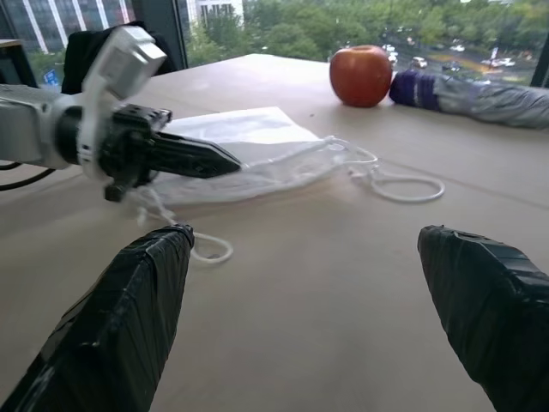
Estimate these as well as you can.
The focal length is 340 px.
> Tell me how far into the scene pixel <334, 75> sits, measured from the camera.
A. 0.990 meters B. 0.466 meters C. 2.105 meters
B.
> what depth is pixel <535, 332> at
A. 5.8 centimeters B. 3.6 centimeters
A.
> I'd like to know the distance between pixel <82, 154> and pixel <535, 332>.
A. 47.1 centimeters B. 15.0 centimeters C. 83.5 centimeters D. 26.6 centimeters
D.
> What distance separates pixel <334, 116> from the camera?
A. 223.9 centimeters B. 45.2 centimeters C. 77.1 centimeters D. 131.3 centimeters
B.
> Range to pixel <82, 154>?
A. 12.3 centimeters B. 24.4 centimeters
B.
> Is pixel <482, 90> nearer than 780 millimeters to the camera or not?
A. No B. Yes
B.
